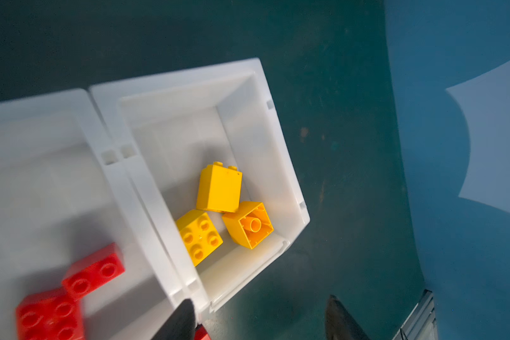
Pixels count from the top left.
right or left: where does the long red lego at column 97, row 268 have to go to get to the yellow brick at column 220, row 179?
Right.
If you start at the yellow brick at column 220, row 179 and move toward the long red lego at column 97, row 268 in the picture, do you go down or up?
Down.
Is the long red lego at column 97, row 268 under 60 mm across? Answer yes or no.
Yes.
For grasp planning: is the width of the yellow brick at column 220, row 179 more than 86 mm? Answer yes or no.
No.
